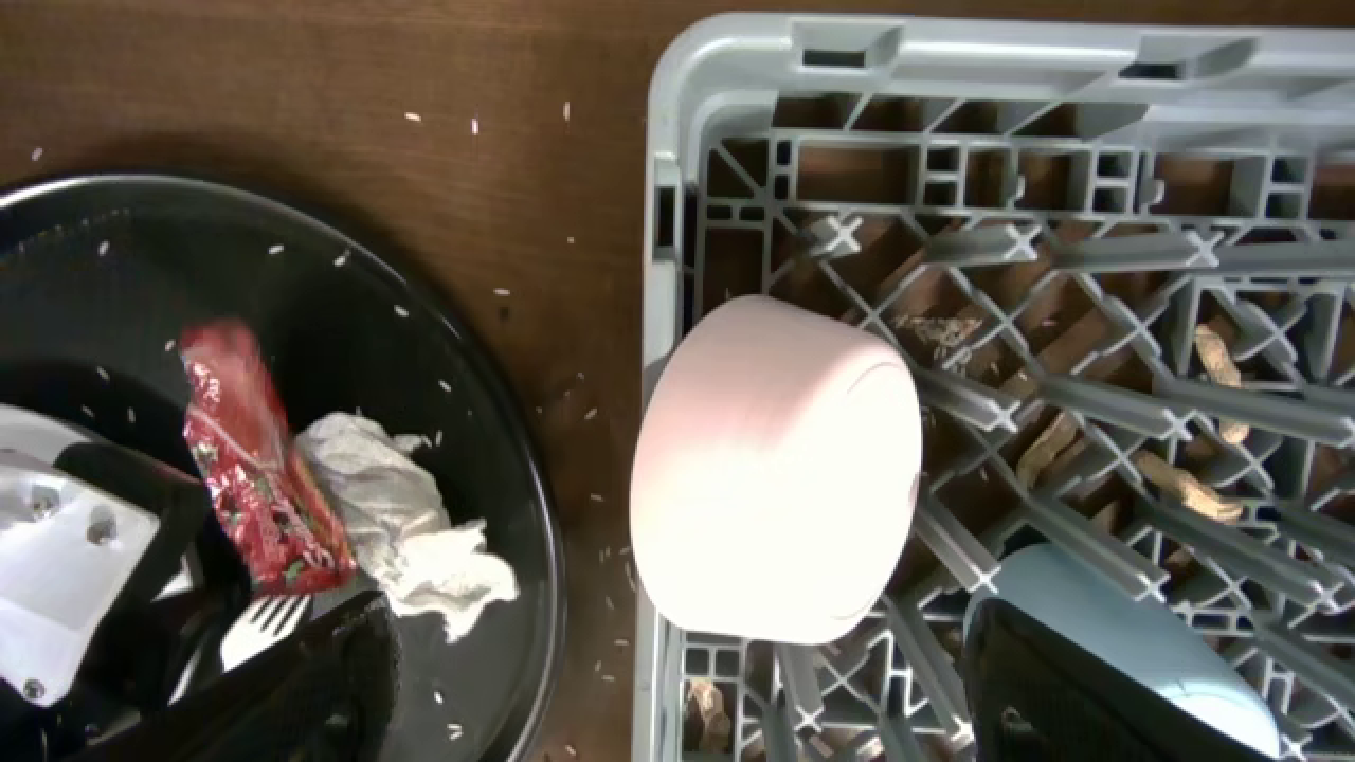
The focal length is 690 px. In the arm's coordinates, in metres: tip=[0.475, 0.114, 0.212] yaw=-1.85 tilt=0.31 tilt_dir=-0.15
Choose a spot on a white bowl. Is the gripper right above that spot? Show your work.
White bowl: pixel (778, 451)
Where the gripper would land: (688, 463)
Offset right in the picture ≈ 0.024 m
Offset up in the picture ≈ 0.004 m
Picture right, in the arm's axes = (cos(yaw), sin(yaw)) = (cos(-1.85), sin(-1.85)) = (-0.276, -0.961)
Picture up, in the arm's axes = (-sin(yaw), cos(yaw)) = (0.961, -0.276)
Move = offset right × picture right + offset up × picture up = 0.024 × (-0.276, -0.961) + 0.004 × (0.961, -0.276) = (-0.003, -0.024) m
Goal = tip + move = (0.475, 0.114) + (-0.003, -0.024) = (0.472, 0.090) m
Length of the move = √((-0.003)² + (-0.024)²) = 0.024 m
Lined up (within 0.02 m)? 0.024 ≥ 0.02, so no
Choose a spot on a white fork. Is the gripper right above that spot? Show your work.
White fork: pixel (276, 612)
Where the gripper would land: (688, 463)
Offset right in the picture ≈ -0.200 m
Offset up in the picture ≈ -0.104 m
Picture right, in the arm's axes = (cos(yaw), sin(yaw)) = (cos(-1.85), sin(-1.85)) = (-0.276, -0.961)
Picture up, in the arm's axes = (-sin(yaw), cos(yaw)) = (0.961, -0.276)
Move = offset right × picture right + offset up × picture up = -0.200 × (-0.276, -0.961) + (-0.104) × (0.961, -0.276) = (-0.045, 0.221) m
Goal = tip + move = (0.475, 0.114) + (-0.045, 0.221) = (0.430, 0.335) m
Length of the move = √((-0.045)² + 0.221²) = 0.226 m
Lined up (within 0.02 m)? 0.226 ≥ 0.02, so no
